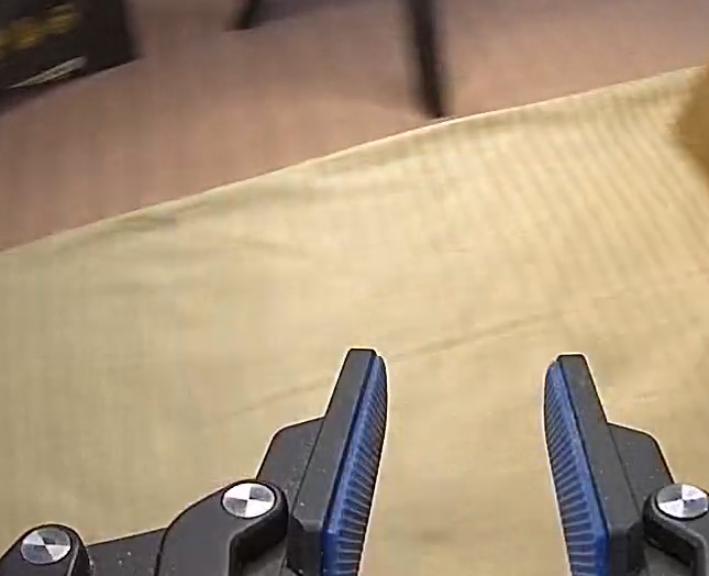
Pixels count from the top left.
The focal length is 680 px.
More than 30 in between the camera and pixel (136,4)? Nope.
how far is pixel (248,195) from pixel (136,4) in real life 179 mm.
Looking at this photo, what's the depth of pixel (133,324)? 261 mm.
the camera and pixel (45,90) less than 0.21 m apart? Nope.
